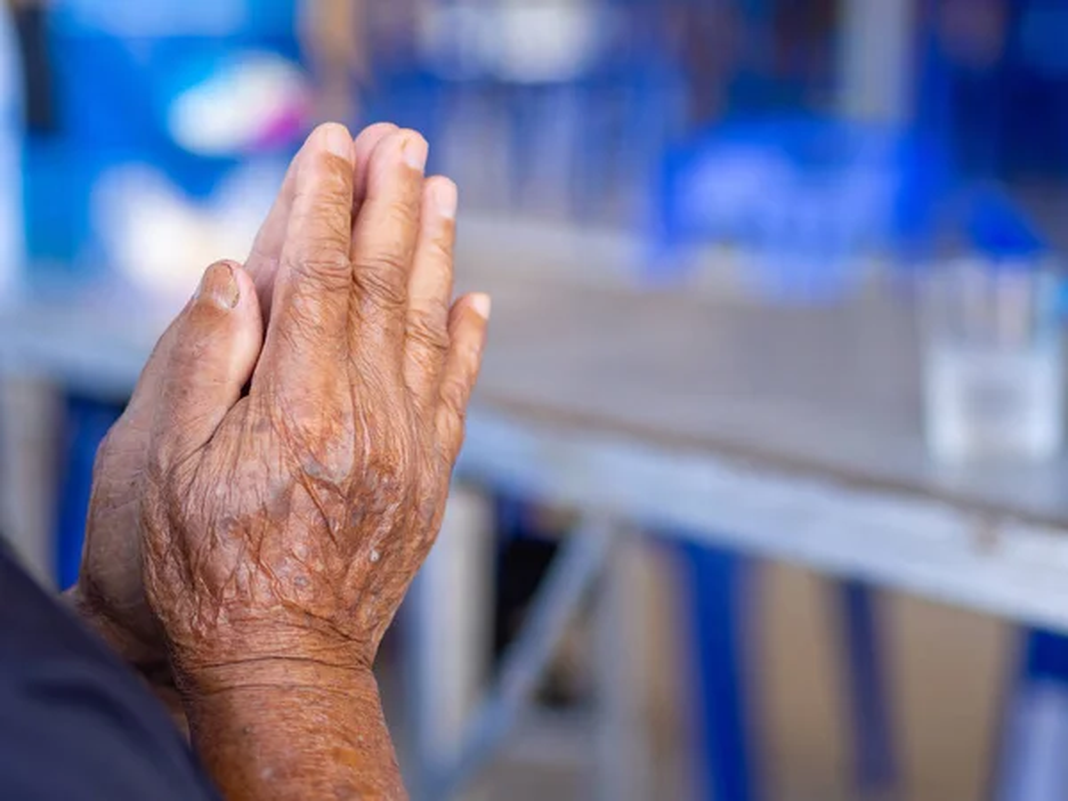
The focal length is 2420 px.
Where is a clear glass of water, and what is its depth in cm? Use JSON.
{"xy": [994, 362], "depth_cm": 128.3}
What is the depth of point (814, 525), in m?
1.190
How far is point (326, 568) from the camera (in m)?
0.867
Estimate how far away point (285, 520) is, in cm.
85.4
